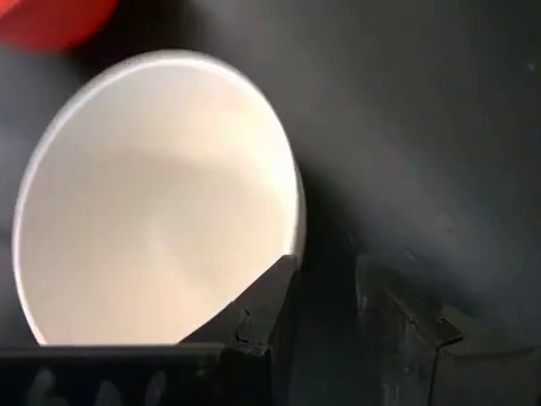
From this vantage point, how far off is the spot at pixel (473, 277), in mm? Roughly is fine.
171 mm

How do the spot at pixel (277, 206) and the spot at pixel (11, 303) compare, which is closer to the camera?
The spot at pixel (277, 206)

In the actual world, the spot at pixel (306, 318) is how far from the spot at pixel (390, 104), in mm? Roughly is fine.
128 mm

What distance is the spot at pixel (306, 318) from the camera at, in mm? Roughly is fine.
197 mm

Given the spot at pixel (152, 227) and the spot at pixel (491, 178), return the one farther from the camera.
The spot at pixel (152, 227)

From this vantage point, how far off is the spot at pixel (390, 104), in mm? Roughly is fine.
201 mm

